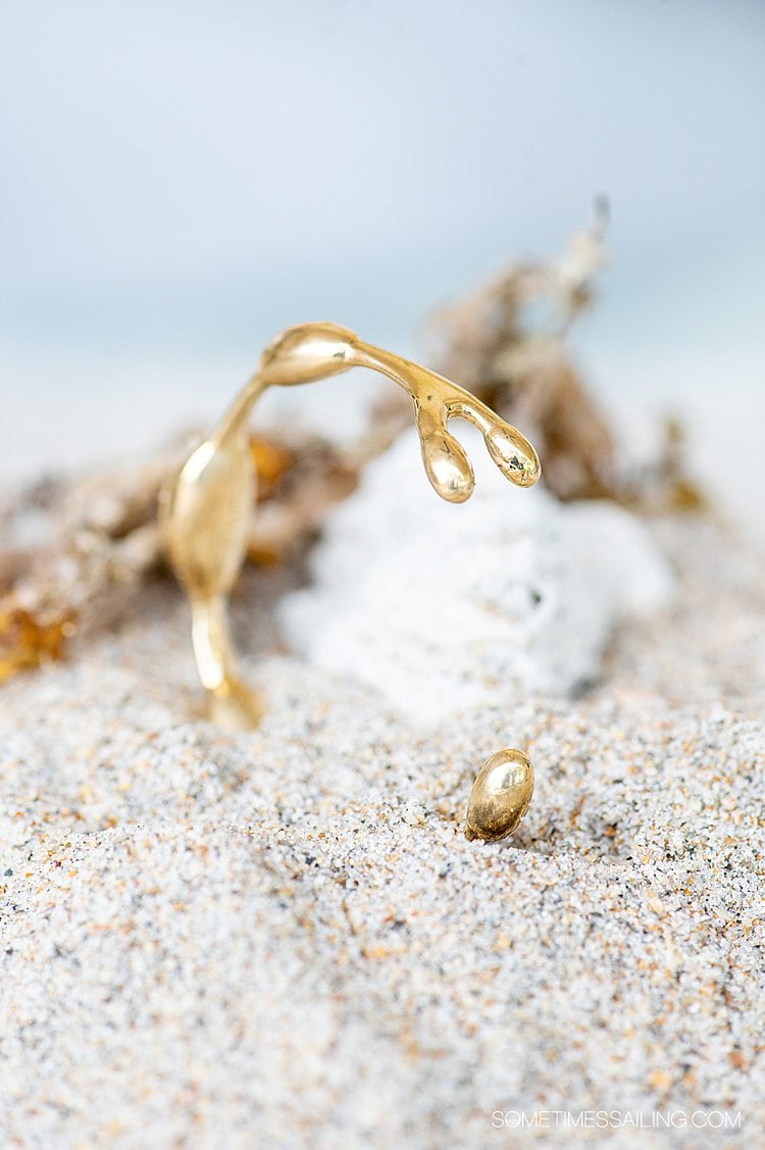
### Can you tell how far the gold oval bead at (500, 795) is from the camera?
0.175 m.

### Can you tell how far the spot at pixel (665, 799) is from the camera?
0.185 m.

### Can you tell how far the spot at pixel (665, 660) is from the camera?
0.231 m.

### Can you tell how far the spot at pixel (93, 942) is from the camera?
0.166 m.

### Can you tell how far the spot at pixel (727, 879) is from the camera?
0.178 m.

